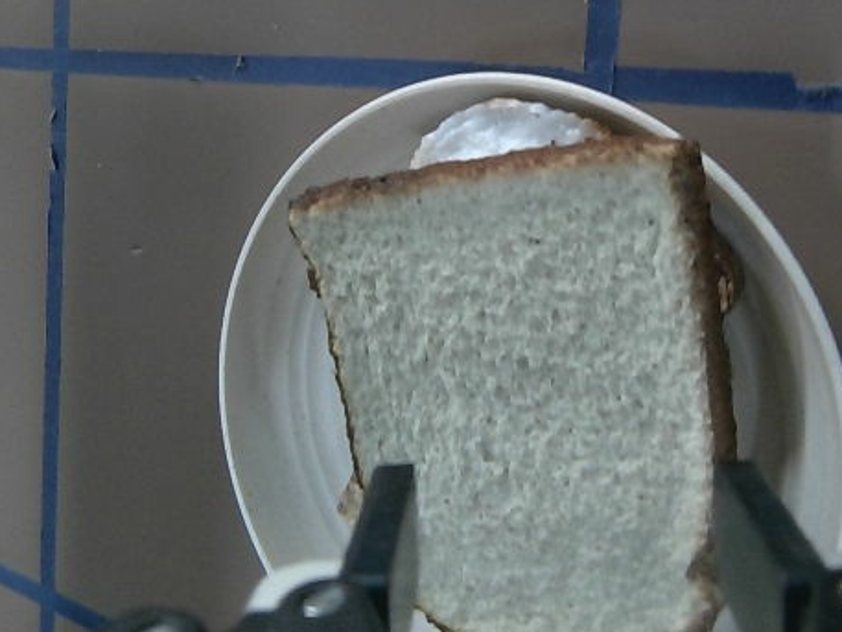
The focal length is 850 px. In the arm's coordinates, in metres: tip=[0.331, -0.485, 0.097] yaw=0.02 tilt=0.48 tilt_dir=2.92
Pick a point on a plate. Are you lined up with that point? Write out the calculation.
Plate: at (284, 433)
Where the gripper would land: (649, 442)
Error right in the image ≈ -0.134 m
Error up in the image ≈ -0.017 m
Image right, in the arm's axes = (cos(yaw), sin(yaw)) = (cos(0.02), sin(0.02)) = (1.000, 0.020)
Image up, in the arm's axes = (-sin(yaw), cos(yaw)) = (-0.020, 1.000)
Move = error right × image right + error up × image up = -0.134 × (1.000, 0.020) + (-0.017) × (-0.020, 1.000) = (-0.134, -0.020) m
New position = tip + move = (0.331, -0.485) + (-0.134, -0.020) = (0.197, -0.505) m
Distance to move = √((-0.134)² + (-0.020)²) = 0.135 m
Lined up (within 0.02 m)? 0.135 ≥ 0.02, so no
